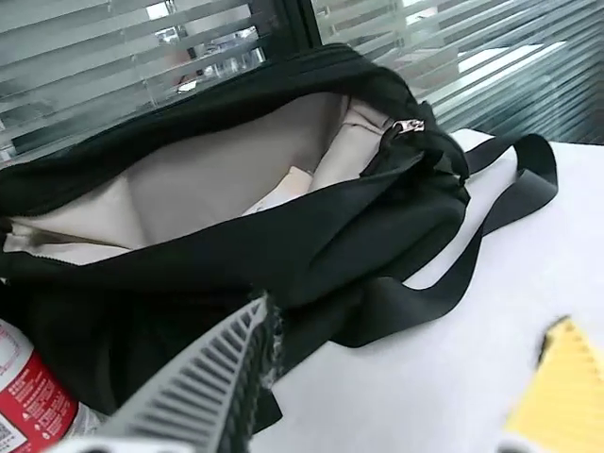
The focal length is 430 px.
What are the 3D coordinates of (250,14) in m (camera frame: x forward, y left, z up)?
(0.610, 0.062, 0.297)

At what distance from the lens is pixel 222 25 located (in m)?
0.60

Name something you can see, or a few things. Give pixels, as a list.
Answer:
- red can (28, 401)
- black bag (284, 237)

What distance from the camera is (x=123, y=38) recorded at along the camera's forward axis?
0.55 meters

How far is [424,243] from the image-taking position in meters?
0.37

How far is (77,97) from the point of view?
55.1cm

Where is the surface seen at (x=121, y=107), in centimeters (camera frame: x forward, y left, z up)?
(57.7, 23.3, 15.7)

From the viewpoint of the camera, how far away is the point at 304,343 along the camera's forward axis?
31.0cm

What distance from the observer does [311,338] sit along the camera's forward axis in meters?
0.31

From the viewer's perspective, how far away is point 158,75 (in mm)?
583

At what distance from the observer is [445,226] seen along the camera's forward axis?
0.37 metres
